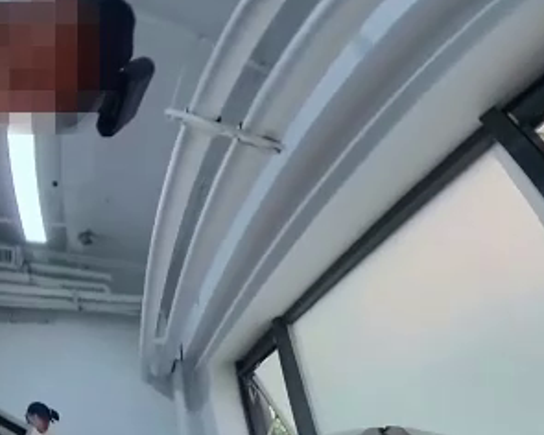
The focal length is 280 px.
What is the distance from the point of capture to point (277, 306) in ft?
5.604

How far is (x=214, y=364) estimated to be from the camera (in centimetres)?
233.5

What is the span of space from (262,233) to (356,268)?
0.534 metres

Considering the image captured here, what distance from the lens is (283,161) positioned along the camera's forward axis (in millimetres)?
1229

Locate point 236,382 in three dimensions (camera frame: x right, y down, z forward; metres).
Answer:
(-0.399, 1.406, 2.297)

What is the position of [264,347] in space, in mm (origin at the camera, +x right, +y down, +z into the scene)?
(-101, 939, 1987)

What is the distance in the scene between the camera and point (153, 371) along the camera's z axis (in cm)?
281.0

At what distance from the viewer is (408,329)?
3.184 ft

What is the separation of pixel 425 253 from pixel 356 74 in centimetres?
73.0

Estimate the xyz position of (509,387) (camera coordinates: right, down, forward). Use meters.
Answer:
(0.710, 0.516, 0.532)

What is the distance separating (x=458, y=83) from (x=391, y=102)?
23.2 centimetres

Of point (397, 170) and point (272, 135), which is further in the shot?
point (272, 135)

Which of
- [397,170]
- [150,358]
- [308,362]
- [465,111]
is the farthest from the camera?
[150,358]

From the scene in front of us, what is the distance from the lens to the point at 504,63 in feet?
2.157

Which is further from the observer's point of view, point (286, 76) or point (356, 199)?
point (356, 199)

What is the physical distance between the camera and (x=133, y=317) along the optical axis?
3.217m

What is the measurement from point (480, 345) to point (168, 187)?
133.9 cm

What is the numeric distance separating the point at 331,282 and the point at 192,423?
2.213m

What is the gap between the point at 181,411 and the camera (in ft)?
8.091

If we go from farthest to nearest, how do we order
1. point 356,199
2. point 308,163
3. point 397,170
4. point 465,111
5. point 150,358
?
point 150,358 > point 308,163 > point 356,199 > point 397,170 > point 465,111

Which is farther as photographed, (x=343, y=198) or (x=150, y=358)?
(x=150, y=358)

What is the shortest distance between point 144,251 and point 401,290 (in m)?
3.054

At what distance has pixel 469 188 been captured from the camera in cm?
89.3
